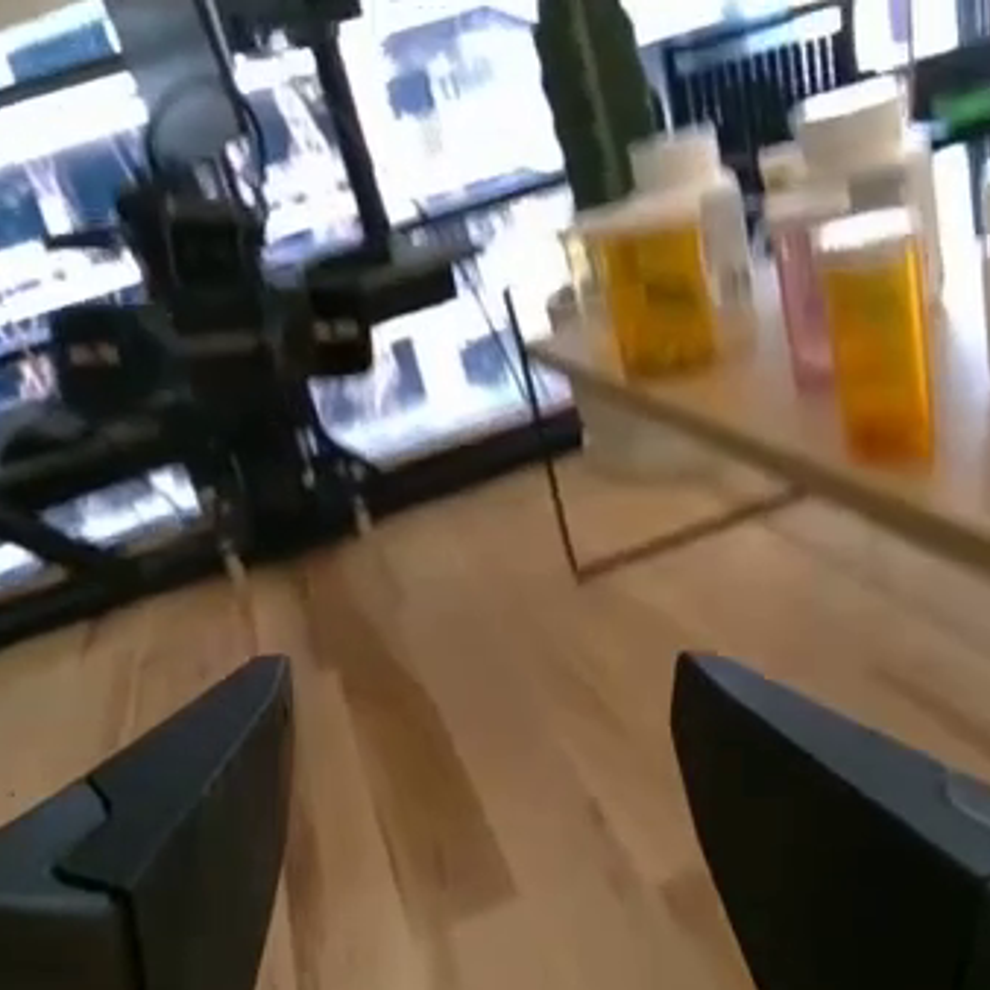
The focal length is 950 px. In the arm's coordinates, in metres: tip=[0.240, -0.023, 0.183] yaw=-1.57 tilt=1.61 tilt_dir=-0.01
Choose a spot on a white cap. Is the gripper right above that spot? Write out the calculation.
White cap: at (672, 159)
Where the gripper would land: below the picture
Offset right in the picture ≈ 0.124 m
Offset up in the picture ≈ 0.362 m
Picture right, in the arm's axes = (cos(yaw), sin(yaw)) = (cos(-1.57), sin(-1.57)) = (0.001, -1.000)
Picture up, in the arm's axes = (-sin(yaw), cos(yaw)) = (1.000, 0.001)
Move = offset right · picture right + offset up · picture up = 0.124 · (0.001, -1.000) + 0.362 · (1.000, 0.001) = (0.362, -0.124) m
Goal = tip + move = (0.240, -0.023) + (0.362, -0.124) = (0.602, -0.147) m
Length of the move = √(0.362² + (-0.124)²) = 0.383 m
Lined up (within 0.02 m)? 0.383 ≥ 0.02, so no
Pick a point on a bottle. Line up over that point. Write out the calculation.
Bottle: at (868, 247)
Where the gripper would land: below the picture
Offset right in the picture ≈ 0.113 m
Offset up in the picture ≈ 0.153 m
Picture right, in the arm's axes = (cos(yaw), sin(yaw)) = (cos(-1.57), sin(-1.57)) = (0.001, -1.000)
Picture up, in the arm's axes = (-sin(yaw), cos(yaw)) = (1.000, 0.001)
Move = offset right · picture right + offset up · picture up = 0.113 · (0.001, -1.000) + 0.153 · (1.000, 0.001) = (0.153, -0.113) m
Goal = tip + move = (0.240, -0.023) + (0.153, -0.113) = (0.393, -0.136) m
Length of the move = √(0.153² + (-0.113)²) = 0.190 m
Lined up already (within 0.02 m)? 0.190 ≥ 0.02, so no
